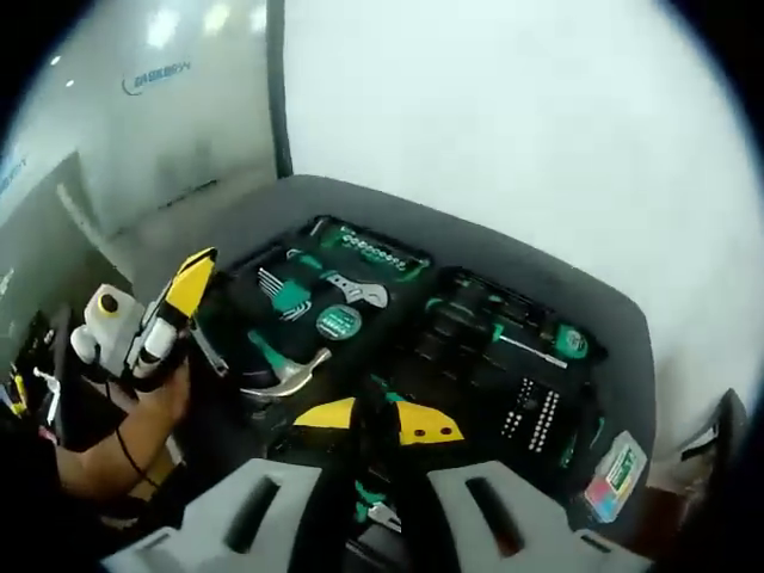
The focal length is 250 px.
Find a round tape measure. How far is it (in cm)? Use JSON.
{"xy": [339, 324], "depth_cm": 29.5}
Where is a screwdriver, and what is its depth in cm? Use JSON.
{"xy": [537, 349], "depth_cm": 26.6}
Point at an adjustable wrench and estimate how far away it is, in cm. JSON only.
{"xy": [355, 288], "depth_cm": 34.4}
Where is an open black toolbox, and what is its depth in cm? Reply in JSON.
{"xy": [420, 313], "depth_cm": 31.8}
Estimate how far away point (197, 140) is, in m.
0.576
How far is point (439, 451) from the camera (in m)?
0.067
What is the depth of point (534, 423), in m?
0.198
